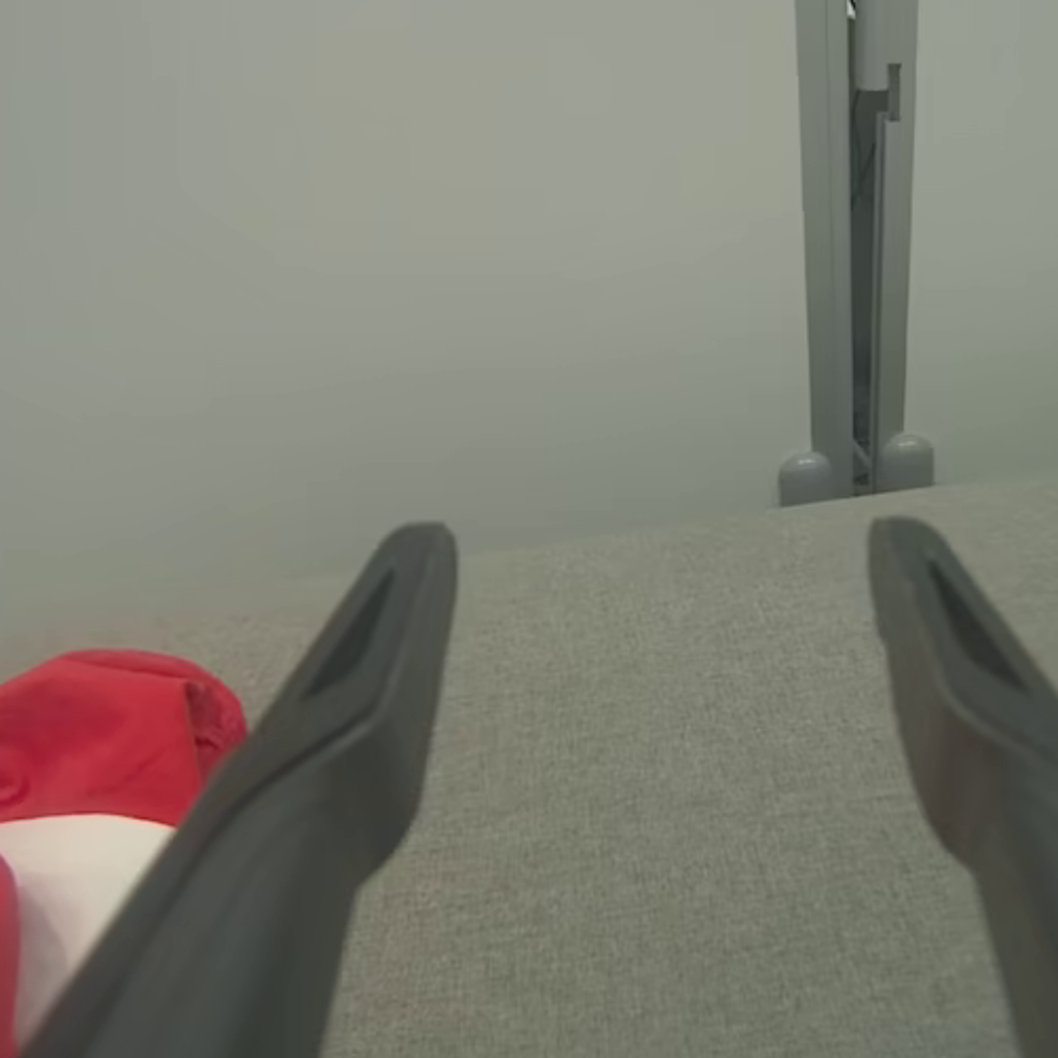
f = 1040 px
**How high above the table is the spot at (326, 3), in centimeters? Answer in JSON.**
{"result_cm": 22.0}

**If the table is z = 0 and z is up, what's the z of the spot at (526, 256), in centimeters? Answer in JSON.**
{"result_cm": 5.8}

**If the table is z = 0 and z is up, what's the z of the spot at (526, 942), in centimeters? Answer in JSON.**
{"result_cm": 0.0}

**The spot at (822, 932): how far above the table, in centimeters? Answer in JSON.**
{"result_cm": 0.0}

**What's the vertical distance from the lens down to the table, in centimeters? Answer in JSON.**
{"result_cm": 23.1}

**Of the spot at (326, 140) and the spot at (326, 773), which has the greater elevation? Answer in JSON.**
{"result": "spot at (326, 773)"}

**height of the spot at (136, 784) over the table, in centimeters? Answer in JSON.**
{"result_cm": 3.8}

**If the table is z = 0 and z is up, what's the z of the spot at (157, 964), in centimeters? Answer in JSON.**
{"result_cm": 18.1}

